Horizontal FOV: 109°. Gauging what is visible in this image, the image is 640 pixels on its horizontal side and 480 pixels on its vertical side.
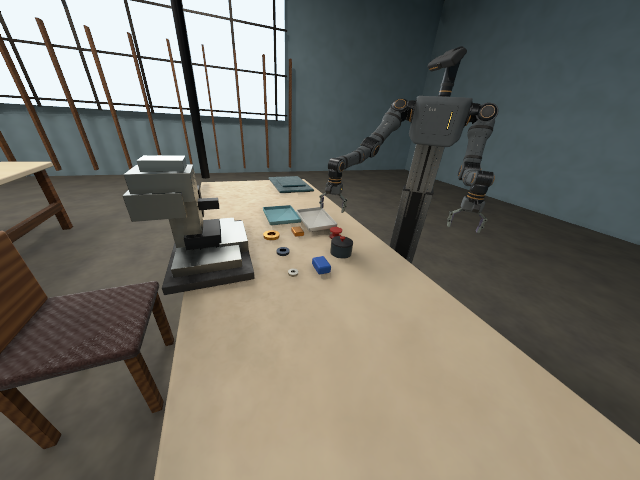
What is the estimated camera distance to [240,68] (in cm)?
462.2

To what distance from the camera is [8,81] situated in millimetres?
3630

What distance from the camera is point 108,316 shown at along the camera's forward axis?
1063 millimetres

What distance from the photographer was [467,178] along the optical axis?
1094mm

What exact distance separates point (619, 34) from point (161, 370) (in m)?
6.678

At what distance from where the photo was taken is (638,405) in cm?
133.8

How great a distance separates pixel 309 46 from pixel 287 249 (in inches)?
226.15

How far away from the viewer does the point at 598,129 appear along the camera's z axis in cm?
358.6

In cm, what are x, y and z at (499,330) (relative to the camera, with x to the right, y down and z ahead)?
(137.7, 69.4, 176.6)

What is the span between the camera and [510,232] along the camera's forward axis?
3.463 m

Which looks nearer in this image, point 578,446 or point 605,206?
point 578,446

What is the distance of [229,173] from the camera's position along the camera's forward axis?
549.9cm

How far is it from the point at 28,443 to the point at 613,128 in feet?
21.972

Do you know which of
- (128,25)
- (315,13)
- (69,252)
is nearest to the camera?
(69,252)

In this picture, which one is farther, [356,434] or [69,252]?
[69,252]

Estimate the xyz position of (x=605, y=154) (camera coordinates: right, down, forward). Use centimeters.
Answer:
(440.4, -131.9, 355.2)

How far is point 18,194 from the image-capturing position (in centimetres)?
351.1

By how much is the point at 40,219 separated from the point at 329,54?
5.783m

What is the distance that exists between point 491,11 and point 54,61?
7984 mm

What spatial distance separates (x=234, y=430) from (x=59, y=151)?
20.983ft

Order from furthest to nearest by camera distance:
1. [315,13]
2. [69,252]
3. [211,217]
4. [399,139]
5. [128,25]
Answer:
1. [399,139]
2. [315,13]
3. [128,25]
4. [69,252]
5. [211,217]

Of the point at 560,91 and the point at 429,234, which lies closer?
the point at 429,234

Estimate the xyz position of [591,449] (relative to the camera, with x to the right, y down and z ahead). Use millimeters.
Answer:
(599, 462, 508)
